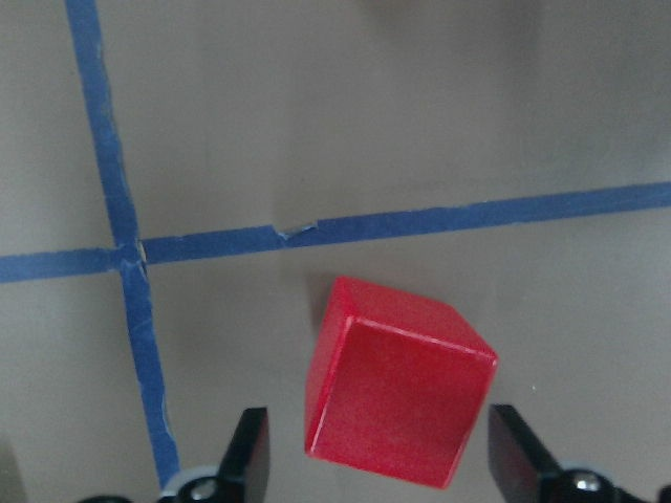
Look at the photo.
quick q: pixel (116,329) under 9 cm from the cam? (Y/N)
N
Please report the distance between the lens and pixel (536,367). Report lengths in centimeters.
20.2 cm
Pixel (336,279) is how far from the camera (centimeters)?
18.8 cm
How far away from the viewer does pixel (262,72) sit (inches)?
6.7 in
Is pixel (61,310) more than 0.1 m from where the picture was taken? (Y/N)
Y
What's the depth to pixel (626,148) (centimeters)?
18.4 cm
